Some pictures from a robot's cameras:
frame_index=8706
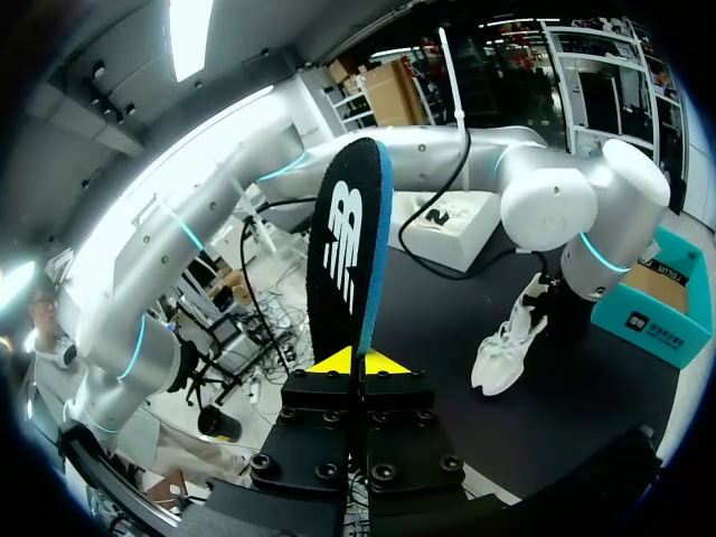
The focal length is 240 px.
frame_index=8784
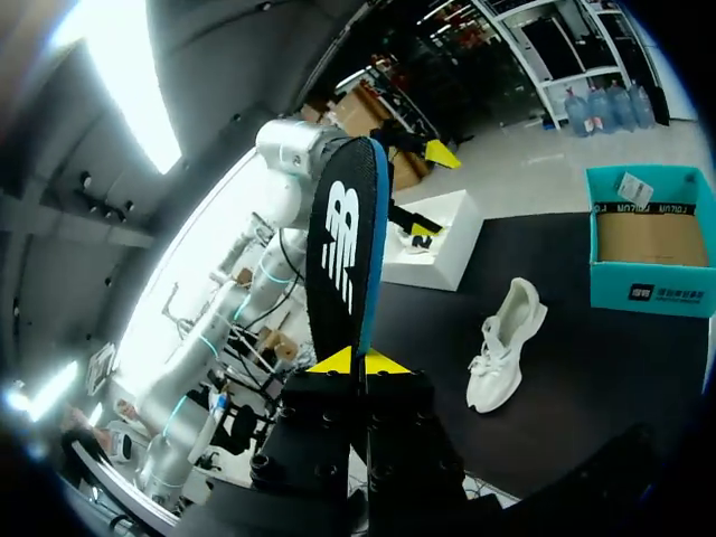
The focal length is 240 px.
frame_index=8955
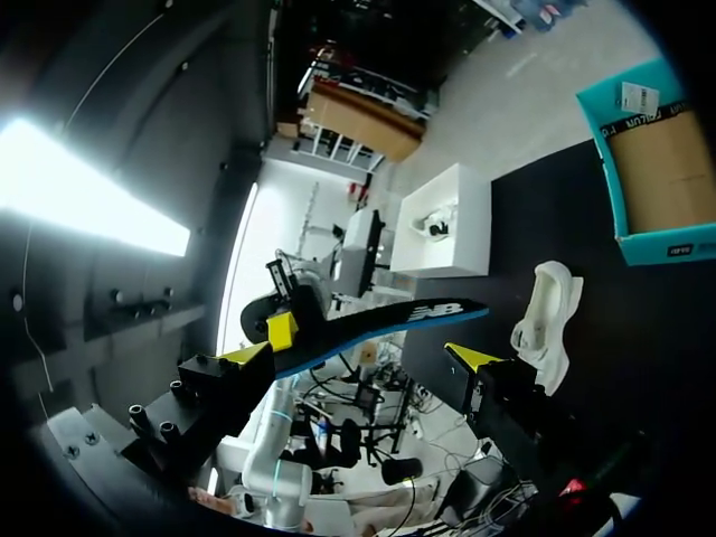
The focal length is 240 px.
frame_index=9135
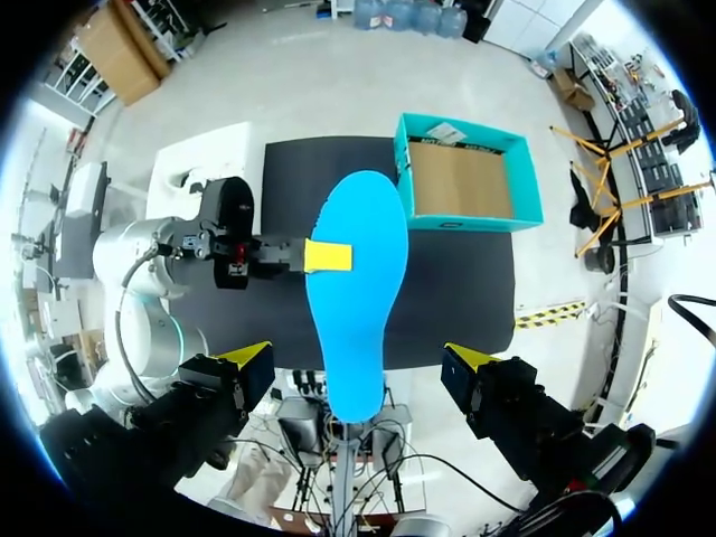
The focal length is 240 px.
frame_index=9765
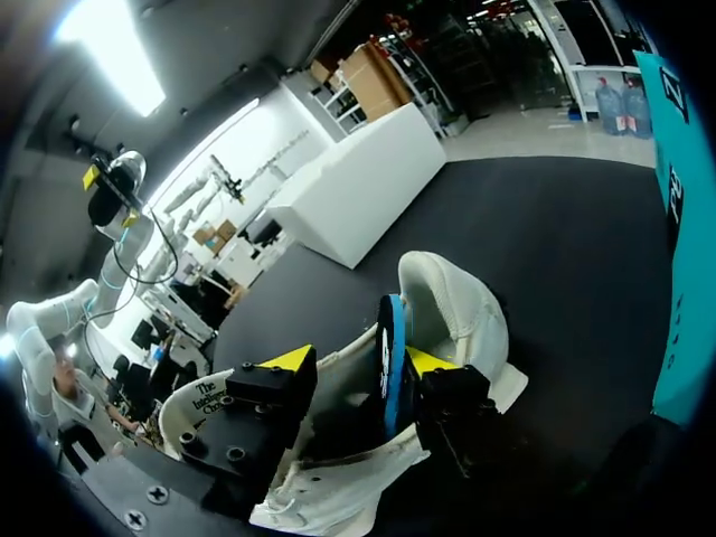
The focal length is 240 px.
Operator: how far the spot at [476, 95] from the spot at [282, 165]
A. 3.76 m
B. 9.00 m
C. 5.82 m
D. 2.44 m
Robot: A.
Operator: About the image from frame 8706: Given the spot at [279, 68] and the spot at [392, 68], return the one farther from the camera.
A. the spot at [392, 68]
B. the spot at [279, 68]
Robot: B.
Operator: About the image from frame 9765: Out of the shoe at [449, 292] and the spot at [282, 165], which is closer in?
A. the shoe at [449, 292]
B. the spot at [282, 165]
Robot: A.
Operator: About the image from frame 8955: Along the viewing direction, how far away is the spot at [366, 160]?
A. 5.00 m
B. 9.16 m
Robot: A.
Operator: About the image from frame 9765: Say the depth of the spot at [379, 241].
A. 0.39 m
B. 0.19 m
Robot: A.
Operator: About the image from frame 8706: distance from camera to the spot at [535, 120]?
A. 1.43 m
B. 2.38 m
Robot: B.
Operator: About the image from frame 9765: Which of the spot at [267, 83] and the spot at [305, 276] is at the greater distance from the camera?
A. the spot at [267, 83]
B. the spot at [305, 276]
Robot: A.
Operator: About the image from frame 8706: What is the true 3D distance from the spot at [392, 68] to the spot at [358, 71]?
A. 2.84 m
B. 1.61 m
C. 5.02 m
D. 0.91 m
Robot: B.
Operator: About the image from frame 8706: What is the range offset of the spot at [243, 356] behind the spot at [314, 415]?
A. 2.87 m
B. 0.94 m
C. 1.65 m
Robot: C.
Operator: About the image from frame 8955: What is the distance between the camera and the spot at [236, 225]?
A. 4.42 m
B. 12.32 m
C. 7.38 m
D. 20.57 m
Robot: A.
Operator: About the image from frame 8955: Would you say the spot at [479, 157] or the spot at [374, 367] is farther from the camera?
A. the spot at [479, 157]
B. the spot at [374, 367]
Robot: B.
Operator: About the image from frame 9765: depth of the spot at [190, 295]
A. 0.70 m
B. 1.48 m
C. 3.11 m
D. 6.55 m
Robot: C.
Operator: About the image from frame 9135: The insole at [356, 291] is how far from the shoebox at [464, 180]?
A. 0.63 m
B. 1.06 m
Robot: A.
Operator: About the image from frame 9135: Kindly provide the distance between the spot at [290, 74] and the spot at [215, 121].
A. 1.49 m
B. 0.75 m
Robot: B.
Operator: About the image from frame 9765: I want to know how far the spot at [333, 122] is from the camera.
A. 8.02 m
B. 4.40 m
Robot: B.
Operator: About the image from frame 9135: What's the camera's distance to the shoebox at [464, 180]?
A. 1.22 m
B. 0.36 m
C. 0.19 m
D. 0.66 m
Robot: D.
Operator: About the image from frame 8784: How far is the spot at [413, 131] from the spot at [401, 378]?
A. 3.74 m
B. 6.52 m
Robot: A.
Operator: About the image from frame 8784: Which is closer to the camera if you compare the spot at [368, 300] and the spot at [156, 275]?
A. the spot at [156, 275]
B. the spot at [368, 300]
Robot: B.
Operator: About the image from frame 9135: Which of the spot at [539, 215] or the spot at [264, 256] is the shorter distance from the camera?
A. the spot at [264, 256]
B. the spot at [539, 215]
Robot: A.
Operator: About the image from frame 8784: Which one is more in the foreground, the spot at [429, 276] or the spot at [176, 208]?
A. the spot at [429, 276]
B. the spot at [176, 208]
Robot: A.
